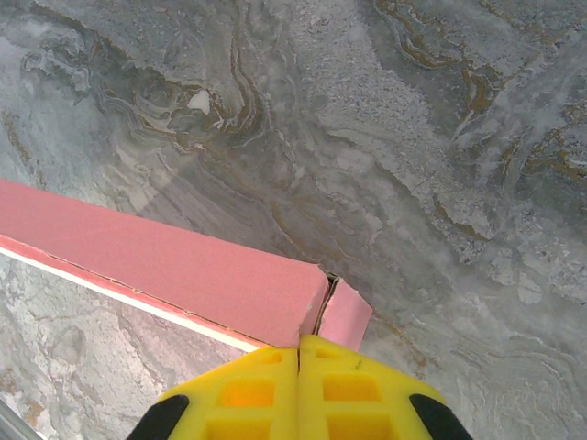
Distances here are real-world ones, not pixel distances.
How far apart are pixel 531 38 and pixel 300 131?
0.151 meters

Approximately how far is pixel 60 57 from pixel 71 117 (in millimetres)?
71

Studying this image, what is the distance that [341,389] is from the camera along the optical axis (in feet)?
0.236

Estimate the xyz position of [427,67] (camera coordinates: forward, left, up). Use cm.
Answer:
(23.0, -8.6, 9.9)

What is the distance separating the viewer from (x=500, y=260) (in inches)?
7.87

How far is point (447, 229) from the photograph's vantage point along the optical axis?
21.1 centimetres

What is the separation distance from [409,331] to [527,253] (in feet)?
0.257

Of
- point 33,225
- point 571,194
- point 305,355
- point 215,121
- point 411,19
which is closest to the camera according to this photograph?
point 305,355

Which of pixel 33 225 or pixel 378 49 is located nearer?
pixel 33 225

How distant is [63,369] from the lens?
28.2 centimetres

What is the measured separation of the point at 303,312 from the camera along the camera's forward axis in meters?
0.095

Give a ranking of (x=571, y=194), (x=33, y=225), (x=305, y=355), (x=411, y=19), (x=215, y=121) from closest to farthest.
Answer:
(x=305, y=355)
(x=33, y=225)
(x=571, y=194)
(x=411, y=19)
(x=215, y=121)

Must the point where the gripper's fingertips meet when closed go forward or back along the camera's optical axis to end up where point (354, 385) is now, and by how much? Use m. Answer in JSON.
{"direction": "back", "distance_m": 0.022}

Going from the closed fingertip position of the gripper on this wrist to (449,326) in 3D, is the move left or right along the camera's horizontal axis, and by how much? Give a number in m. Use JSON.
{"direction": "right", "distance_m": 0.087}

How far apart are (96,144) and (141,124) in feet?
0.159

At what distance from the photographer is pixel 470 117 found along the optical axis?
217mm

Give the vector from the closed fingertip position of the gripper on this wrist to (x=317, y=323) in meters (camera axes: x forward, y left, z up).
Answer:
(0.005, -0.005, 0.007)

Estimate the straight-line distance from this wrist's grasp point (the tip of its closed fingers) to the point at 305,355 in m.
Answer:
0.015

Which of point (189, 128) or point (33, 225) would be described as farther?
point (189, 128)

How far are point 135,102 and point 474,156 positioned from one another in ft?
0.876

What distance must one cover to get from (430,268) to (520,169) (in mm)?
76

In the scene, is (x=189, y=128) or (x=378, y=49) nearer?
(x=378, y=49)

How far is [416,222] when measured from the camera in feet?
0.712

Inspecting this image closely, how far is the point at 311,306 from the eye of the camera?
96 mm

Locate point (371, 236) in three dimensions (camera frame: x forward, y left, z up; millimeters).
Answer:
(224, -48, -10)

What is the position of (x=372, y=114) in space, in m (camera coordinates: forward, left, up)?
(0.237, -0.052, 0.070)

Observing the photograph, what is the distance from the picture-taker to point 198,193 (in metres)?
0.269
